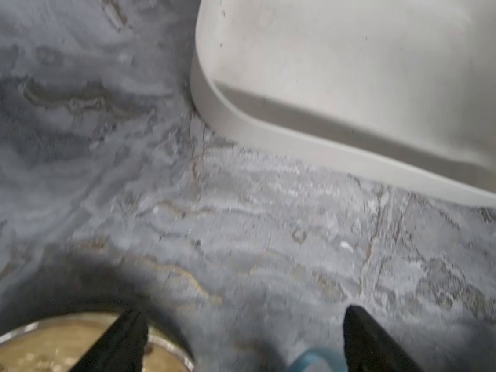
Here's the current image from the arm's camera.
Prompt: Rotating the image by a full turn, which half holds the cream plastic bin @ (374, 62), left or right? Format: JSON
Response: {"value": "right"}

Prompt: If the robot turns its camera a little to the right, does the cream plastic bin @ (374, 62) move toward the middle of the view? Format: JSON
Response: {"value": "yes"}

